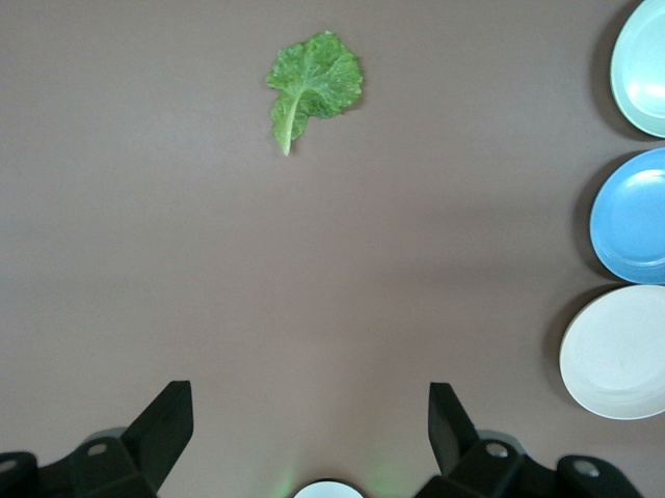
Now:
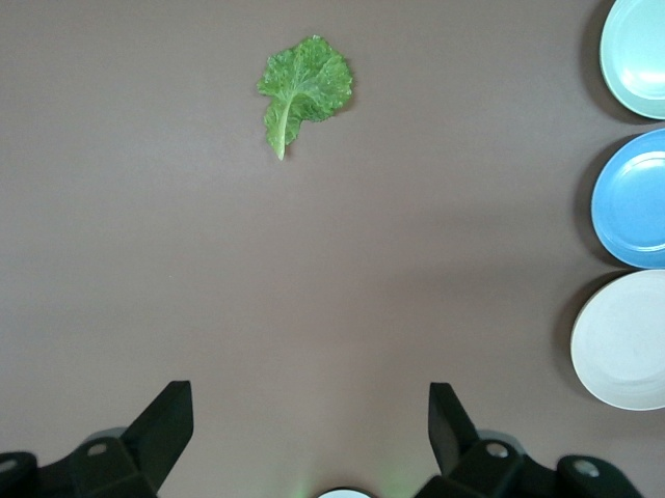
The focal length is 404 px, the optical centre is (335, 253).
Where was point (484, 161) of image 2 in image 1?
[488, 168]
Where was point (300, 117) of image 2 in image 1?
[308, 113]
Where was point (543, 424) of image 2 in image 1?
[528, 428]
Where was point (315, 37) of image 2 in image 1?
[327, 33]
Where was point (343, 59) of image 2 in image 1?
[354, 57]
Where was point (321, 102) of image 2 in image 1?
[330, 99]
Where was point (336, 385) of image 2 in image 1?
[328, 380]
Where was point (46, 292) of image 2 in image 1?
[41, 273]
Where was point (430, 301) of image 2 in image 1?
[426, 303]
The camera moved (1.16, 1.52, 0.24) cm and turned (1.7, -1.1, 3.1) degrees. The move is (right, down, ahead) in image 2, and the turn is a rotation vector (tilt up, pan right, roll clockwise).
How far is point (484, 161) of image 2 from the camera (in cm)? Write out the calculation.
Match in image 1: (488, 168)
Lens distortion: small
With the camera's turn undone = (488, 168) rotated by (-1.7, 1.1, -3.1) degrees = (491, 172)
Disparity in y = 172 - 161 = 11 px
Pixels from centre = 172 - 253 = -81 px
Depth = (focal length × move down - pixels from centre × move ahead) / disparity = (404 × 1.52 - (-81) × 0.24) / 11 = (614.08 - (-19.44)) / 11 = 633.52 / 11 = 57.6 cm
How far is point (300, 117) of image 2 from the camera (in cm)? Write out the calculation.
Match in image 1: (308, 113)
Lens distortion: small
With the camera's turn undone = (308, 113) rotated by (-1.7, 1.1, -3.1) degrees = (309, 128)
Disparity in y = 128 - 117 = 11 px
Pixels from centre = 128 - 253 = -125 px
Depth = (focal length × move down - pixels from centre × move ahead) / disparity = (404 × 1.52 - (-125) × 0.24) / 11 = (614.08 - (-30)) / 11 = 644.08 / 11 = 58.6 cm
